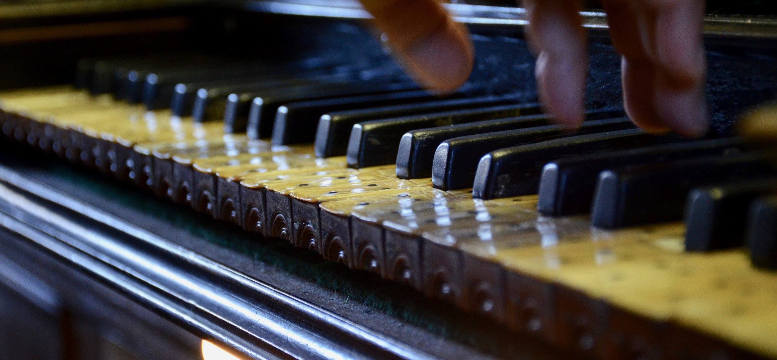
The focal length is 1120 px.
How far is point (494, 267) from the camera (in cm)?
22.8
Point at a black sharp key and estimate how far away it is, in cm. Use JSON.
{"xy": [432, 138], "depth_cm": 30.9}
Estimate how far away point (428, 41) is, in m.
0.264
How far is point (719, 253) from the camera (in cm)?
22.9
